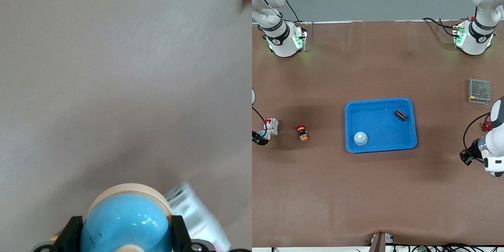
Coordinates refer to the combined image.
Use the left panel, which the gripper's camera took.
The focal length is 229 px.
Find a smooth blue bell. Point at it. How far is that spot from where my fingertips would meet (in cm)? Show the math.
Where the fingertips would meet: at (126, 225), depth: about 16.4 cm
Smooth blue bell: at (124, 240), depth: about 12.3 cm
Ahead = object depth - fingertip depth = 12.3 - 16.4 = -4.1 cm
Right of the fingertips: about 0.2 cm
Down from the fingertips: about -0.6 cm
Total distance = sqrt(ahead^2 + right^2 + down^2) = sqrt((-4.1)^2 + 0.2^2 + (-0.6)^2) = 4.1 cm
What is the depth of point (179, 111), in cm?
24.3
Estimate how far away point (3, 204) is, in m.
0.278
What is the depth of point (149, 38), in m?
0.224
